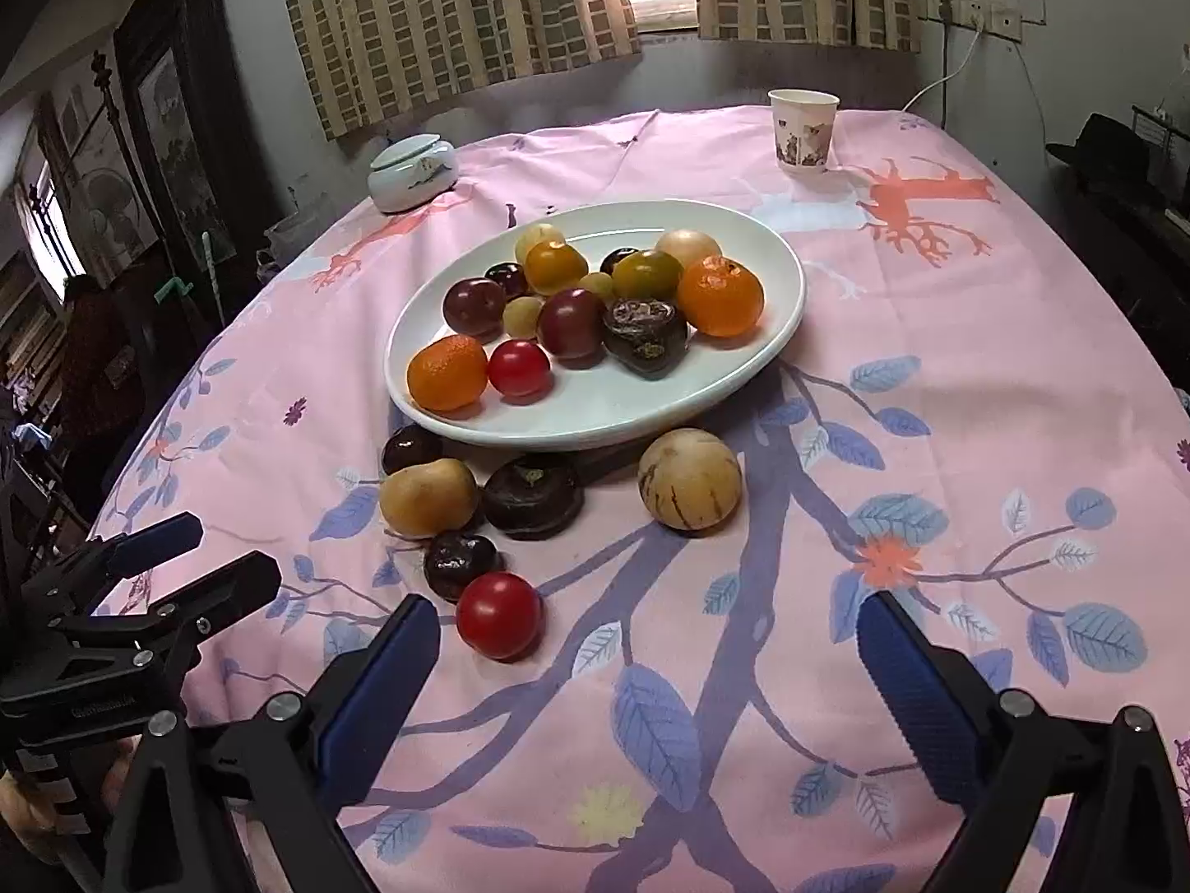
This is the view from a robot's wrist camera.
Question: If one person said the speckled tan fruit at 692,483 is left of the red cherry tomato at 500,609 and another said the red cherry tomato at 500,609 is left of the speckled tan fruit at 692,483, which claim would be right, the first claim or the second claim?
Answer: The second claim.

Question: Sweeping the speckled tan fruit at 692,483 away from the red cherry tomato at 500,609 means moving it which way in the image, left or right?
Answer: Right.

